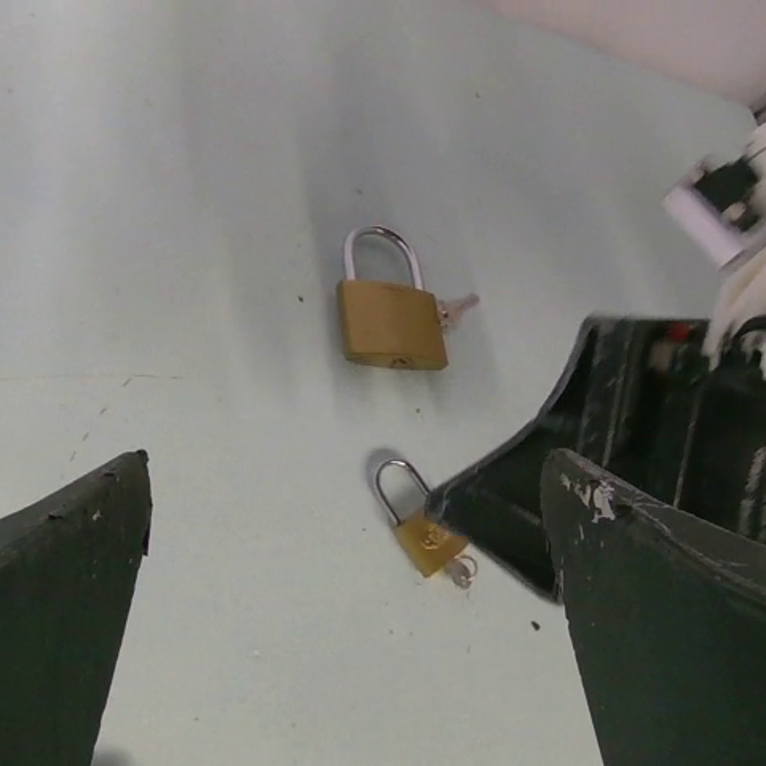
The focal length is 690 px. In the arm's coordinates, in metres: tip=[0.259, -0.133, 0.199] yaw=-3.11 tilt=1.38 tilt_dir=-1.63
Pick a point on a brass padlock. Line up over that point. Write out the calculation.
Brass padlock: pixel (390, 311)
Spot straight below the gripper: (158, 611)
Error right in the image: about 0.111 m
Error up in the image: about 0.179 m
Image right, in the arm's axes = (cos(yaw), sin(yaw)) = (cos(-3.11), sin(-3.11)) = (-1.000, -0.032)
Image up, in the arm's axes = (-sin(yaw), cos(yaw)) = (0.032, -1.000)
Move = error right * image right + error up * image up = 0.111 * (-1.000, -0.032) + 0.179 * (0.032, -1.000) = (-0.105, -0.183) m
Goal = tip + move = (0.259, -0.133) + (-0.105, -0.183) = (0.154, -0.316) m
Distance to move = sqrt((-0.105)^2 + (-0.183)^2) = 0.211 m
Lined up before the move (within 0.02 m)? 0.211 >= 0.02, so no
